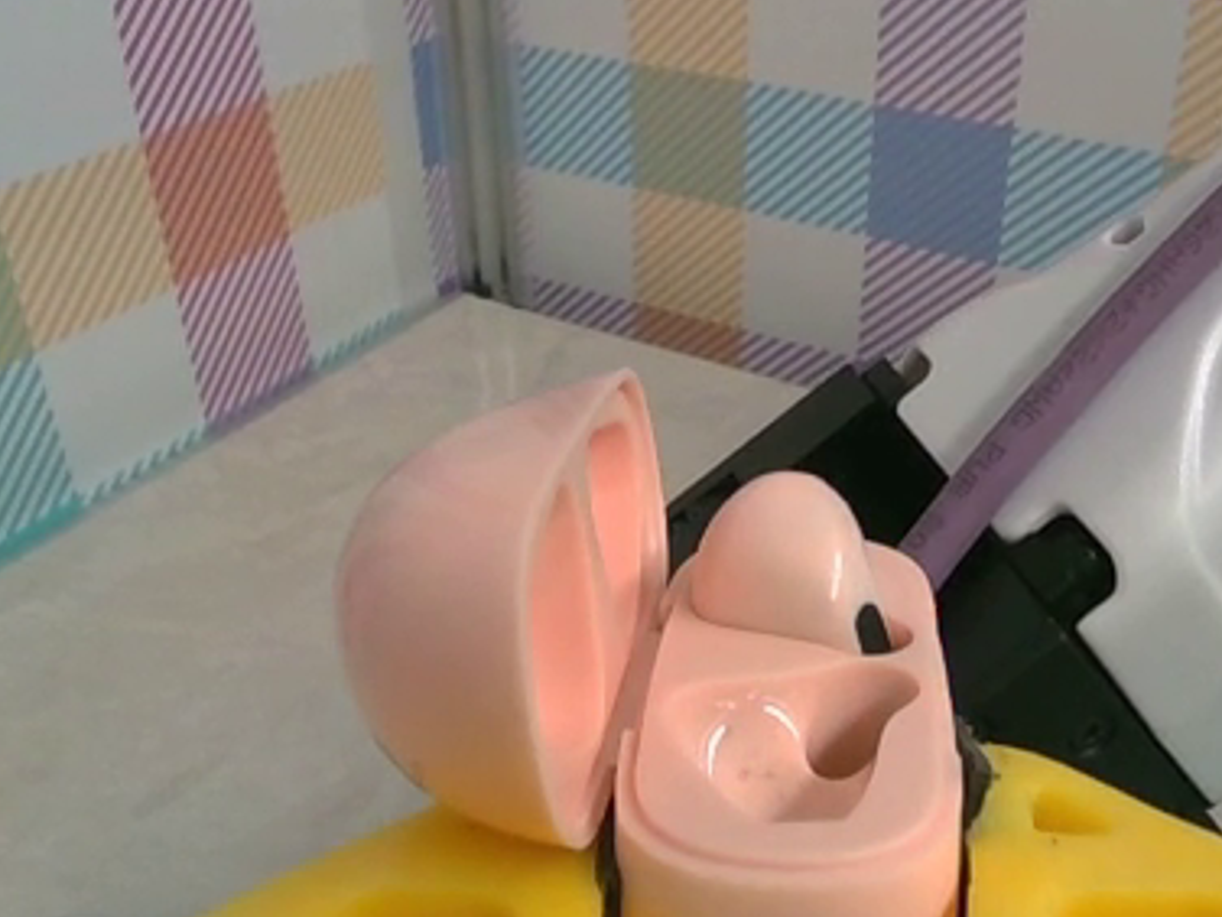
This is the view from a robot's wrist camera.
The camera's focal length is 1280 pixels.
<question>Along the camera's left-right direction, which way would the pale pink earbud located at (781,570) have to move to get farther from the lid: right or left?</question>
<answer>right</answer>
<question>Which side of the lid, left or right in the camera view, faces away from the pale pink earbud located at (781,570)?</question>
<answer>left</answer>
